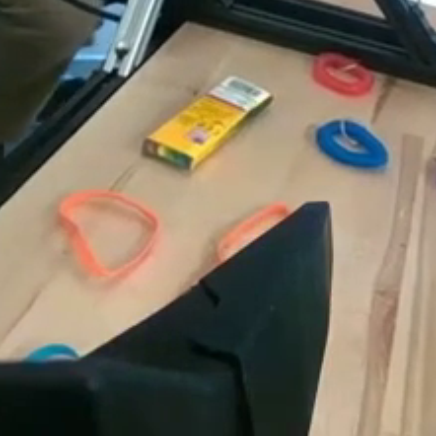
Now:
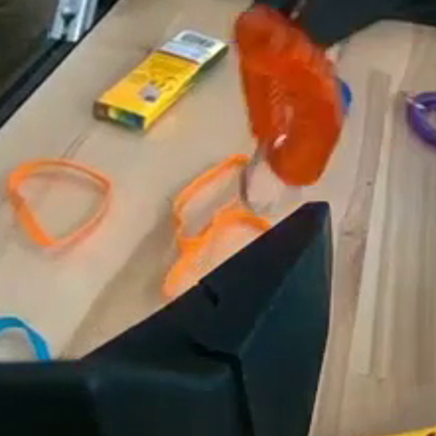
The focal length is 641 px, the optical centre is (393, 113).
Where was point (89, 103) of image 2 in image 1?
[139, 139]
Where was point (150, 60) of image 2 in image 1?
[199, 102]
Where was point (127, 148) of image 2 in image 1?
[174, 187]
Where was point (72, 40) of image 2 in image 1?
[122, 75]
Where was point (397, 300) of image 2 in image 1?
[428, 363]
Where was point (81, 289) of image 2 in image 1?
[127, 322]
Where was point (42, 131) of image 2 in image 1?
[92, 161]
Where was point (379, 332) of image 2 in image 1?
[411, 393]
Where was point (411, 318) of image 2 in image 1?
out of view
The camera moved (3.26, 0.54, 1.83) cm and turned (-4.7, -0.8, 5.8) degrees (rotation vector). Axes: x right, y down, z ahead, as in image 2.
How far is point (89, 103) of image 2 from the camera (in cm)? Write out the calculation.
Match in image 1: (139, 139)
Lens distortion: small
Corrected for the turn = (139, 139) rotated by (4.7, 0.8, -5.8) degrees = (151, 111)
Shift in x = 151 - 89 = 62 px
Pixels from centre = 151 - 393 = -242 px
Depth = (focal length × move right - pixels from centre × move ahead) / shift = (641 × 3.26 - (-242) × 1.83) / 62 = (2089.66 - (-442.86)) / 62 = 2532.52 / 62 = 40.8 cm
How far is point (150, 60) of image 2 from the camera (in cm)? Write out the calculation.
Match in image 1: (199, 102)
Lens distortion: small
Corrected for the turn = (199, 102) rotated by (4.7, 0.8, -5.8) degrees = (205, 69)
Shift in x = 205 - 150 = 55 px
Pixels from centre = 205 - 393 = -188 px
Depth = (focal length × move right - pixels from centre × move ahead) / shift = (641 × 3.26 - (-188) × 1.83) / 55 = (2089.66 - (-344.04)) / 55 = 2433.7 / 55 = 44.2 cm
